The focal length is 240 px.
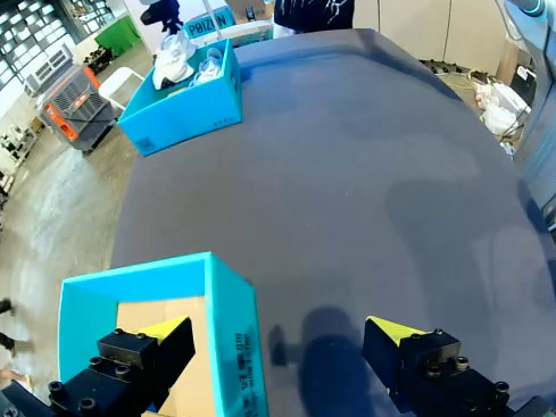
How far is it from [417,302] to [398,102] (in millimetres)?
482

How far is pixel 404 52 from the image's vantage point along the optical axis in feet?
2.251

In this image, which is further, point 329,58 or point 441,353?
point 329,58

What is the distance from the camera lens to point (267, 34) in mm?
1680

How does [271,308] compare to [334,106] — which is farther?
[334,106]

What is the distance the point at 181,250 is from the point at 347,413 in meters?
0.384

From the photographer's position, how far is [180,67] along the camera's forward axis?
1.648 ft

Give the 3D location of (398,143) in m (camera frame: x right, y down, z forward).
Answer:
(0.249, -0.140, 0.445)

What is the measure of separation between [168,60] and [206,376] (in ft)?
2.277

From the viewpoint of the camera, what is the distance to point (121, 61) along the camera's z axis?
467.1cm

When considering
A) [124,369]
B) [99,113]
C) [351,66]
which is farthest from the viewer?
[99,113]

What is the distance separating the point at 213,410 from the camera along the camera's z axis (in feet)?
0.824

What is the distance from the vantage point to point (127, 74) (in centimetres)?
167.9

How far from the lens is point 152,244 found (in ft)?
1.422

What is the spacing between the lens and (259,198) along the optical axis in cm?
43.6

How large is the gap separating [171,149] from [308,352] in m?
0.572

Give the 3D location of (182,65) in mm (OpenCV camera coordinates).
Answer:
(-243, -375, 506)

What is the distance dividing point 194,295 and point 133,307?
0.467 feet

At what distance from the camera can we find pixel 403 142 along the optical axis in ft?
1.459

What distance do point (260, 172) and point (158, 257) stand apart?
26.0 cm

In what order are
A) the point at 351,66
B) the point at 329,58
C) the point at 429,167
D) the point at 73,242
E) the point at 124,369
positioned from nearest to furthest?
the point at 124,369 < the point at 429,167 < the point at 351,66 < the point at 329,58 < the point at 73,242

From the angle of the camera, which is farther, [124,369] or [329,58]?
[329,58]

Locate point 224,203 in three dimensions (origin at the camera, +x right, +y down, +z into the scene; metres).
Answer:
(-0.101, -0.009, 0.447)
